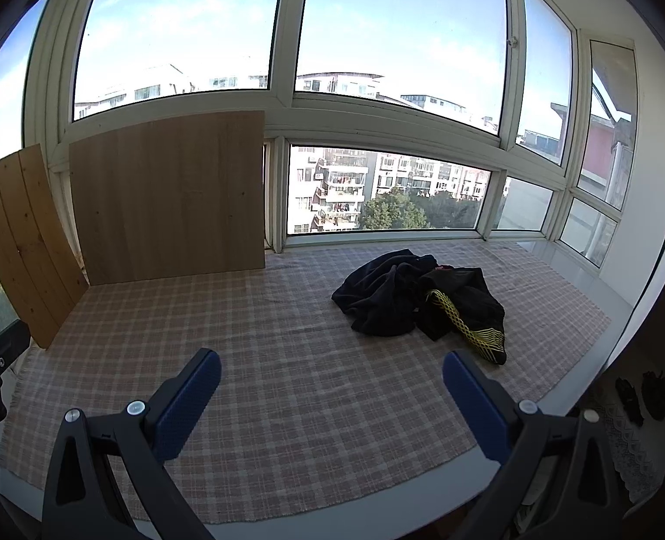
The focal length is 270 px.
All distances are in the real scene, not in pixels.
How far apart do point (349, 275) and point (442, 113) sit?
0.666m

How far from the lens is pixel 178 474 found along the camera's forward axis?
0.778 ft

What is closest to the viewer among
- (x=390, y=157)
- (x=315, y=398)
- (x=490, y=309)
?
(x=315, y=398)

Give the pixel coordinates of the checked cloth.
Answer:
[286,396]

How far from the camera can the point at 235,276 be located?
0.658m

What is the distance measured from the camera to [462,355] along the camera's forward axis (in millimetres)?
98

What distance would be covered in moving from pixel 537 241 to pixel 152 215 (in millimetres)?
1741

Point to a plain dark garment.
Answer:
(382, 300)

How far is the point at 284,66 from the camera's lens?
0.525m

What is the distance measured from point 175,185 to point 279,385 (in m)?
0.501

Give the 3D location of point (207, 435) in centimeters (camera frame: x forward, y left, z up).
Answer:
(30.4, 18.3, -24.0)

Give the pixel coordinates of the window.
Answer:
(386, 191)

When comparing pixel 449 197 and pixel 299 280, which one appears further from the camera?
pixel 449 197

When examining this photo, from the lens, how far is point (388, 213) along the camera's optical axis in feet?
3.089

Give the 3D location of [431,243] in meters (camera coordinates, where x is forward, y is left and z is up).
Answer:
(0.943, -0.366, 0.098)

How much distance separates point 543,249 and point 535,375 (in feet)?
3.327

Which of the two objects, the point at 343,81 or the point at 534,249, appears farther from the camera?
the point at 534,249

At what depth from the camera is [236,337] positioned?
484 millimetres

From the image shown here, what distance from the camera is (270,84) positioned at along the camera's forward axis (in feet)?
1.782

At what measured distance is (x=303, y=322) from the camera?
1.777ft
